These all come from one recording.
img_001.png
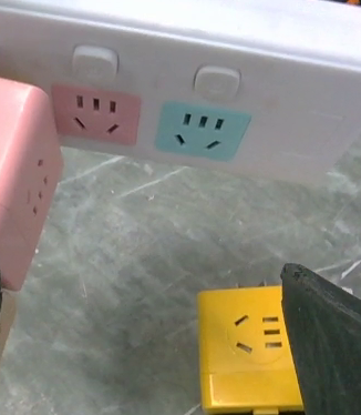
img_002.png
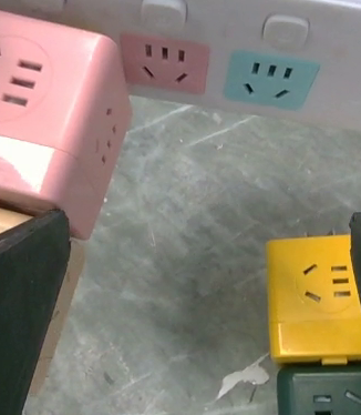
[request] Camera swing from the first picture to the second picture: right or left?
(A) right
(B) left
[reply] (B)
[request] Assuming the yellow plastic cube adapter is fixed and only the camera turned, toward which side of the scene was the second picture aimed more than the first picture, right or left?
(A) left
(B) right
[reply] (A)
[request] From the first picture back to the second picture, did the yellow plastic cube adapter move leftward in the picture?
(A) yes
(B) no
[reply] (B)
